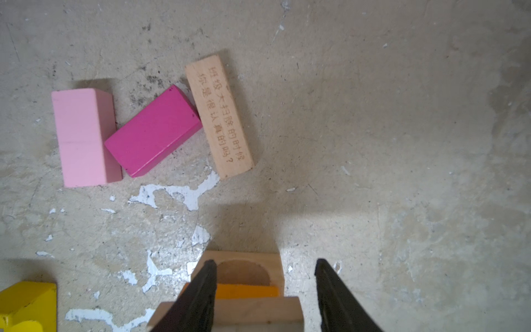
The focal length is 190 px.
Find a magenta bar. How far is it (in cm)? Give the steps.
Location: (152, 132)
Opposite edges: (118, 162), (191, 103)
Span in the image = sqrt((191 - 118)**2 + (162 - 103)**2) = 94 px
Real span ~ 6.2 cm
Distance = focal length * real span / span in the image = 190 * 6.2 / 94 = 12.5 cm
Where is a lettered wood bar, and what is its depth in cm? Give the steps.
Location: (220, 115)
Opposite edges: (201, 122), (237, 111)
Span in the image = sqrt((237 - 201)**2 + (122 - 111)**2) = 38 px
Real span ~ 2.5 cm
Distance = focal length * real span / span in the image = 190 * 2.5 / 38 = 12.5 cm
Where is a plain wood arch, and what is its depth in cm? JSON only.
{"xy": [244, 267], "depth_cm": 13.1}
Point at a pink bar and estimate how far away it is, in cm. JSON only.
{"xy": [83, 137], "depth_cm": 12.5}
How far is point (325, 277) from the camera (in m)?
0.09
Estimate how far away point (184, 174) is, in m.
0.14
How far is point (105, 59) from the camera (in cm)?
13.5
